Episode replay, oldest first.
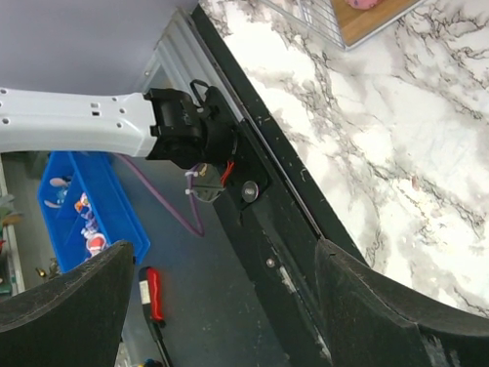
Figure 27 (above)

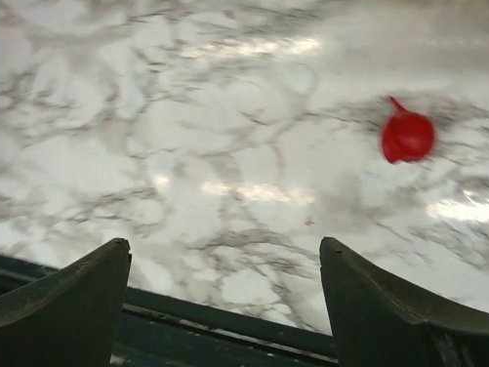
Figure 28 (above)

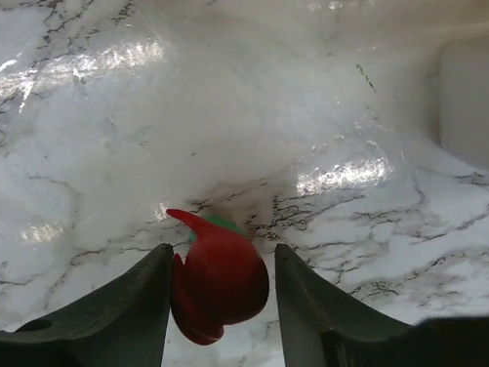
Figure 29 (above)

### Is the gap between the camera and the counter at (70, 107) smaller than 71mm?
no

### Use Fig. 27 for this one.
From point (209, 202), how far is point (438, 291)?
about 345mm

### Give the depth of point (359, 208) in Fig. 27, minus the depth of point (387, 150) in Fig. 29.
264mm

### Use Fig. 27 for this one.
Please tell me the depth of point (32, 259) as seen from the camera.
about 2243mm

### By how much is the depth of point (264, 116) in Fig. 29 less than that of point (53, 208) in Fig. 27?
719mm

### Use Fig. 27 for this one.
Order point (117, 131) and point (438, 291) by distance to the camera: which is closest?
point (438, 291)

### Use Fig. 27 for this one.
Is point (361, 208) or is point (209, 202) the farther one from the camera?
point (209, 202)

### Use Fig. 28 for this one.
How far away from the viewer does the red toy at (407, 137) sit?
about 249mm

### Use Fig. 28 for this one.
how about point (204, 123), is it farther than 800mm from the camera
no

